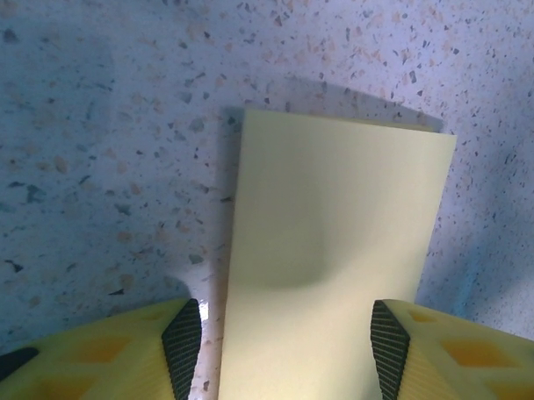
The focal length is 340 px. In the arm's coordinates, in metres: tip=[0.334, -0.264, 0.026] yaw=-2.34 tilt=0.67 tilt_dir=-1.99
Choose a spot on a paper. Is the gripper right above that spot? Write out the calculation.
Paper: at (338, 196)
Spot straight below the gripper: (260, 293)
Gap right in the picture ≈ 0.029 m
Gap up in the picture ≈ 0.026 m
Picture right, in the arm's axes = (cos(yaw), sin(yaw)) = (cos(-2.34), sin(-2.34)) = (-0.696, -0.718)
Picture up, in the arm's axes = (-sin(yaw), cos(yaw)) = (0.718, -0.696)
Move = gap right × picture right + gap up × picture up = 0.029 × (-0.696, -0.718) + 0.026 × (0.718, -0.696) = (-0.002, -0.039) m
Target = tip + move = (0.334, -0.264) + (-0.002, -0.039) = (0.332, -0.303) m
Length of the move = √((-0.002)² + (-0.039)²) = 0.039 m
Lined up (within 0.02 m)? 0.039 ≥ 0.02, so no
